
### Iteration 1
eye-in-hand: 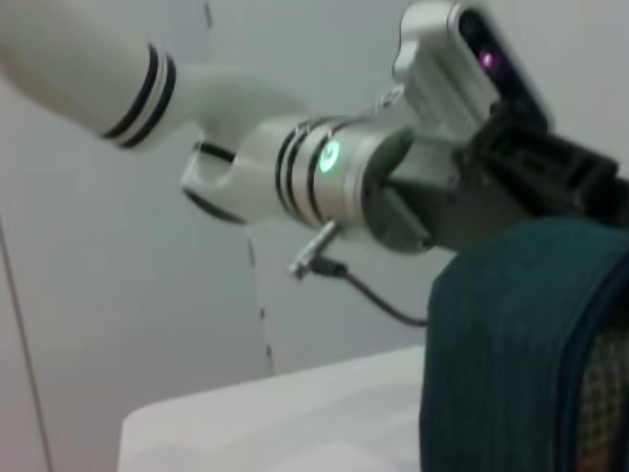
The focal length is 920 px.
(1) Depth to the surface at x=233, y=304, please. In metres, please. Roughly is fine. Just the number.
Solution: 1.7
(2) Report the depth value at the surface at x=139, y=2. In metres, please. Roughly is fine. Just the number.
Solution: 1.4
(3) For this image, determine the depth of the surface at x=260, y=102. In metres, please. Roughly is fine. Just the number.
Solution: 0.5

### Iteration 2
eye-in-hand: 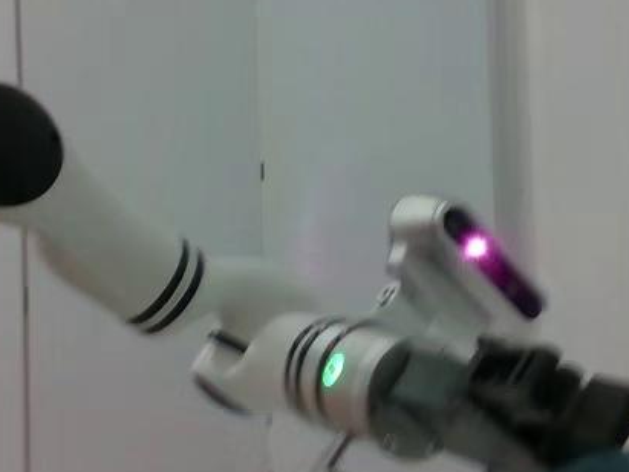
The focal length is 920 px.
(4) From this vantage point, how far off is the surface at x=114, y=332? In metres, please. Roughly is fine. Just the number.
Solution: 1.6

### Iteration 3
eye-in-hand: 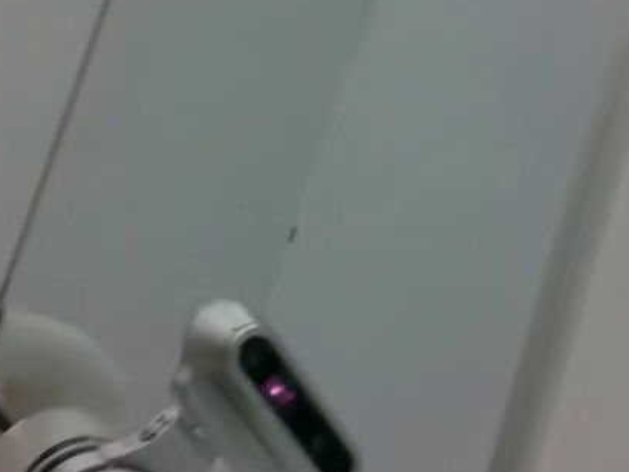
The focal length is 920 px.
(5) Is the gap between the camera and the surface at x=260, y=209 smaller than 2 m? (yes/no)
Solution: yes
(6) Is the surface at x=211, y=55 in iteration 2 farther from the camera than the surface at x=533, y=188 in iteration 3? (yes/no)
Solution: yes
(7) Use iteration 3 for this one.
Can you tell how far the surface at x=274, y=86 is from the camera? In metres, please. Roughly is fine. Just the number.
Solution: 1.3
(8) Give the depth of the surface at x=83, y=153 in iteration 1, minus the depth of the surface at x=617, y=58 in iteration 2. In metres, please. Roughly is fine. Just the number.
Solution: 0.6
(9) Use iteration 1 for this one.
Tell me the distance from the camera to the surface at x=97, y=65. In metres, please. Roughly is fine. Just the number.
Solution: 0.5
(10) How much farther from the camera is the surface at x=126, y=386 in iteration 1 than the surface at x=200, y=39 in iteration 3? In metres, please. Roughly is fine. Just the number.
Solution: 0.4
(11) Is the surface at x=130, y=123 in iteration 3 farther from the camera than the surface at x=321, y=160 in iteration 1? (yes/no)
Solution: yes
